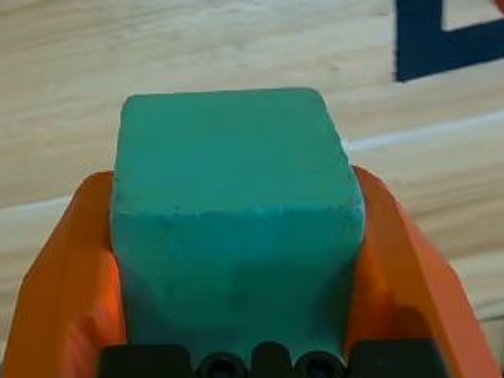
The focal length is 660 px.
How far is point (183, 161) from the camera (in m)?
0.12
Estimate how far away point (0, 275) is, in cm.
34.4
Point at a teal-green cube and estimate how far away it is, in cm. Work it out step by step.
Position in the image: (238, 213)
Endpoints: (113, 231), (363, 218)
Span in pixels = √((363 - 113)² + (231 - 218)²) = 250 px
Actual span ≈ 4.1 cm
Depth = focal length × actual span / span in pixels = 660 × 4.1 / 250 = 10.8 cm
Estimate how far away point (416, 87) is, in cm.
28.6
